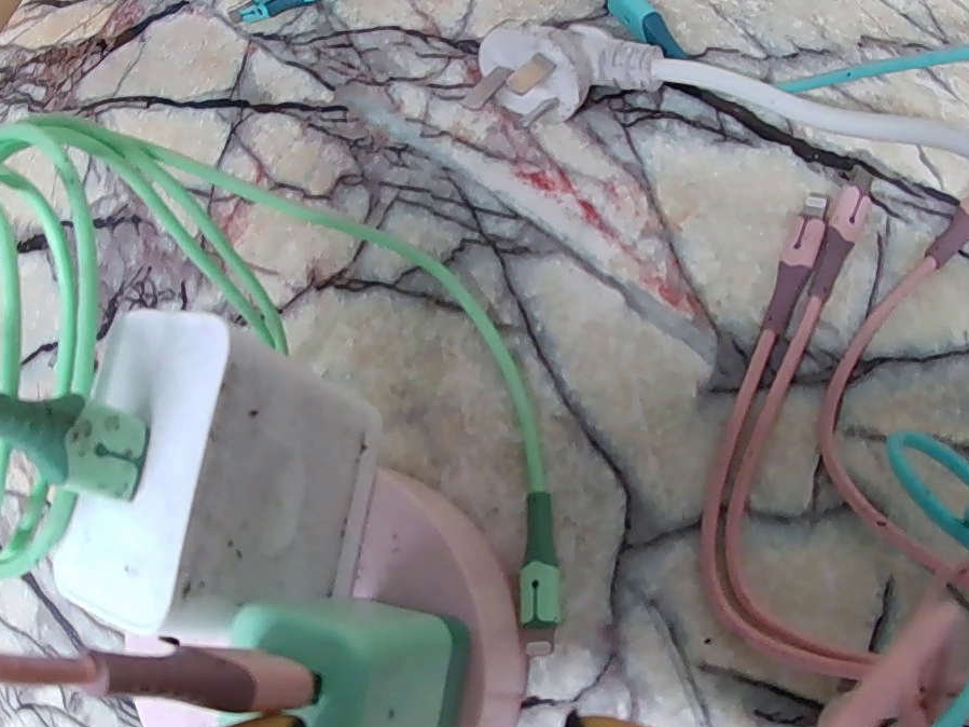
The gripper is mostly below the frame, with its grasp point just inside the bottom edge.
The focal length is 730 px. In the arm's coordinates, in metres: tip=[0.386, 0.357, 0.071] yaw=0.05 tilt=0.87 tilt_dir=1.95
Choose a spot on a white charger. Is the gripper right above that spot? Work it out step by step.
White charger: pixel (248, 506)
Going straight down, the gripper lands at: (567, 645)
Error right in the picture ≈ -0.037 m
Error up in the picture ≈ 0.028 m
Picture right, in the arm's axes = (cos(yaw), sin(yaw)) = (cos(0.05), sin(0.05)) = (0.999, 0.050)
Picture up, in the arm's axes = (-sin(yaw), cos(yaw)) = (-0.050, 0.999)
Move = error right * picture right + error up * picture up = -0.037 * (0.999, 0.050) + 0.028 * (-0.050, 0.999) = (-0.038, 0.026) m
New position = tip + move = (0.386, 0.357) + (-0.038, 0.026) = (0.348, 0.383) m
Length of the move = sqrt((-0.038)^2 + 0.026^2) = 0.046 m
Lined up (within 0.02 m)? 0.046 >= 0.02, so no
